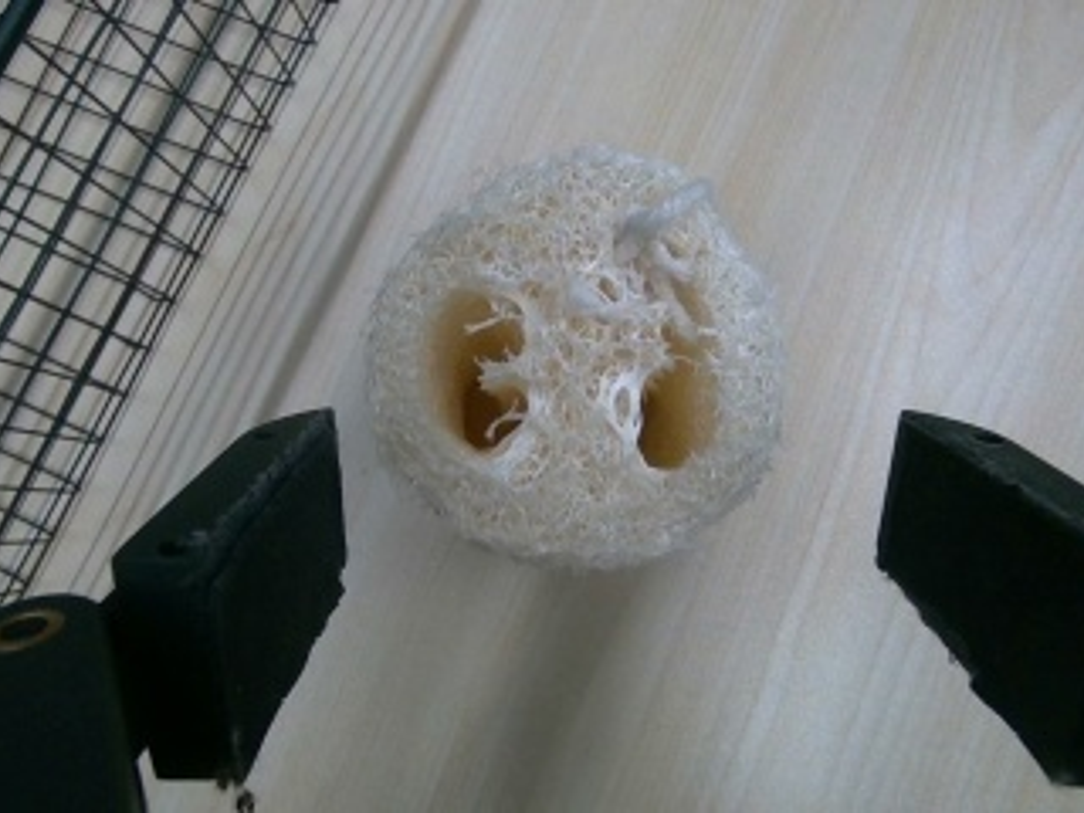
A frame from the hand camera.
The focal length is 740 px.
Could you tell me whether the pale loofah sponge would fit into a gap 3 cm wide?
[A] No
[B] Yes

A

